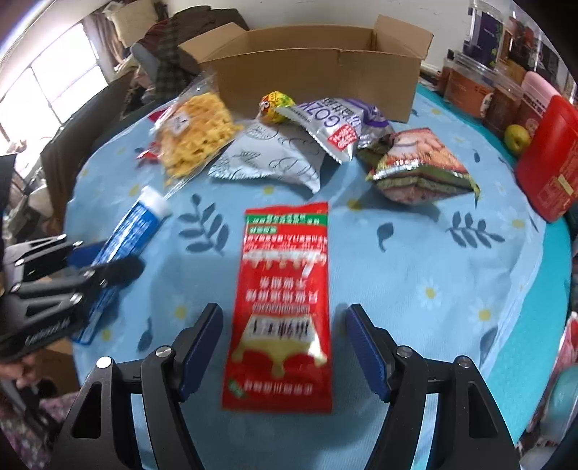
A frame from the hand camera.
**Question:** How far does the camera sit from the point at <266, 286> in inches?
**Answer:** 4.9 inches.

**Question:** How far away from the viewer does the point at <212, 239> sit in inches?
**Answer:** 6.1 inches.

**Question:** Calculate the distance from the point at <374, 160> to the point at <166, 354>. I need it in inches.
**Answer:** 7.3 inches.

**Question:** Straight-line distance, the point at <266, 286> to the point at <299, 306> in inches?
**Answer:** 0.9 inches.

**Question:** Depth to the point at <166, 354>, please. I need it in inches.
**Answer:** 2.7 inches.

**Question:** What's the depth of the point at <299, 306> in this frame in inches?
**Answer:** 4.6 inches.

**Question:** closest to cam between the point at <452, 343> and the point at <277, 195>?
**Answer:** The point at <452, 343>.

